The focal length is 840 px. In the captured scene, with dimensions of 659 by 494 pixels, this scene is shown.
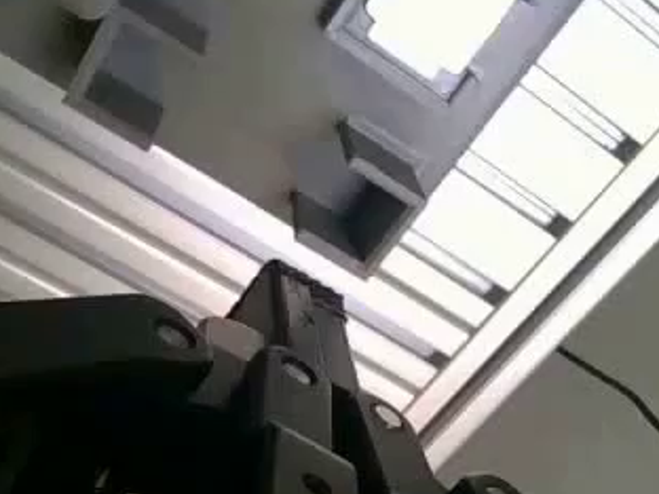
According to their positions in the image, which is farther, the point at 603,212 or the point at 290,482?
the point at 603,212

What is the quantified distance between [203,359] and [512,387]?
309 mm

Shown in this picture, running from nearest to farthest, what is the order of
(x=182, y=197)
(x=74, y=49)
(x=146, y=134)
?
(x=146, y=134), (x=74, y=49), (x=182, y=197)

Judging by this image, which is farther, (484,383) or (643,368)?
(643,368)

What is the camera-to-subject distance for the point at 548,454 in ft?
3.636

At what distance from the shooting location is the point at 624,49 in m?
0.334

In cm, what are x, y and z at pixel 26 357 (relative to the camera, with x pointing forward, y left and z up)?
(8.7, 3.3, -1.2)

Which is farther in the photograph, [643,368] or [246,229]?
[643,368]

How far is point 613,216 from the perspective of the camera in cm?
36.5

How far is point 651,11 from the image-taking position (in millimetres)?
330

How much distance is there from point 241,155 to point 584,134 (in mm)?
136

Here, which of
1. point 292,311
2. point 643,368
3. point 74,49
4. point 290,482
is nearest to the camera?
point 290,482

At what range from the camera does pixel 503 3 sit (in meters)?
0.301

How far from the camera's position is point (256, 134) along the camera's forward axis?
0.328 metres

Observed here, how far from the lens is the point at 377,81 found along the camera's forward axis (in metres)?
0.323

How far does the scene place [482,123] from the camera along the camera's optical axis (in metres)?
0.335

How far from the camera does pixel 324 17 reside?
31.1 cm

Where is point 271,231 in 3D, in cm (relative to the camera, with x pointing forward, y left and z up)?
(35.2, 2.5, 0.6)

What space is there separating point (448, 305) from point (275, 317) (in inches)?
9.57

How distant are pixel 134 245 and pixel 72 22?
0.092m

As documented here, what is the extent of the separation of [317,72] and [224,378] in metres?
0.222

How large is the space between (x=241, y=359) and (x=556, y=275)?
0.906 ft

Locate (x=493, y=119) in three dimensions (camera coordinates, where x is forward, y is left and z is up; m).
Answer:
(0.341, -0.063, 0.049)
